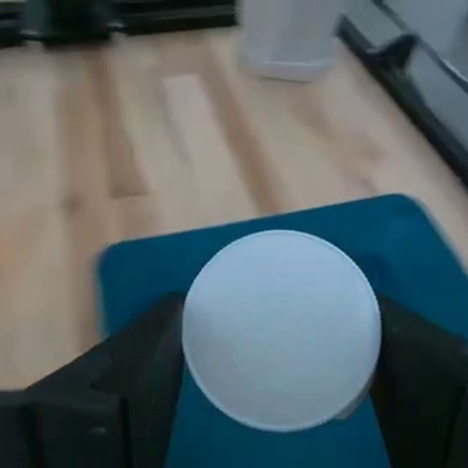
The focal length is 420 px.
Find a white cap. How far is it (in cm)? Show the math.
Pixel: (282, 326)
Opposite edges: (281, 232), (281, 430)
Span in pixels = 430 − 232 = 198 px
Real span ≈ 4.4 cm
Depth = focal length × real span / span in pixels = 420 × 4.4 / 198 = 9.3 cm
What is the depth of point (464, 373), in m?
0.06
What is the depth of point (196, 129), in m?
0.47
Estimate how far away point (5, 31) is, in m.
0.53
